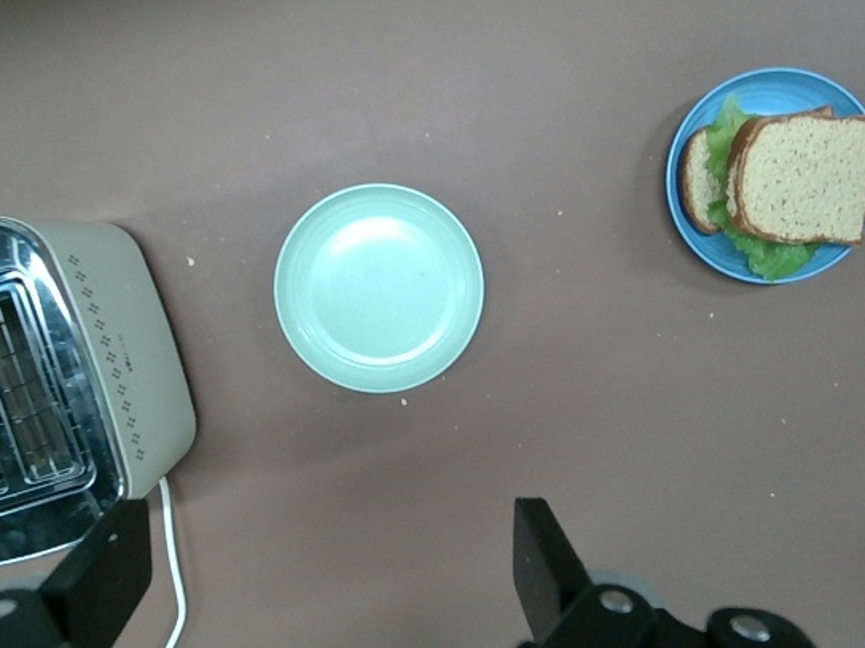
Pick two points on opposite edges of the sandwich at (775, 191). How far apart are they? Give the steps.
True span ≈ 14.8 cm
Opposite edges: (767, 277), (783, 115)
Span in pixels = sqrt((783 - 767)^2 + (277 - 115)^2) = 163 px
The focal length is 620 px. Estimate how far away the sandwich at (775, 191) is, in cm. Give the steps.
Depth = focal length * true span / span in pixels = 620 * 14.8 / 163 = 56.3 cm
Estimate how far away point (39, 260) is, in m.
0.437
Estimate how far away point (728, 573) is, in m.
0.615
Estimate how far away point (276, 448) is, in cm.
62.4
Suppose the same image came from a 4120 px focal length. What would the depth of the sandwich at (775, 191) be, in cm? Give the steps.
Depth = focal length * true span / span in pixels = 4120 * 14.8 / 163 = 374.1 cm
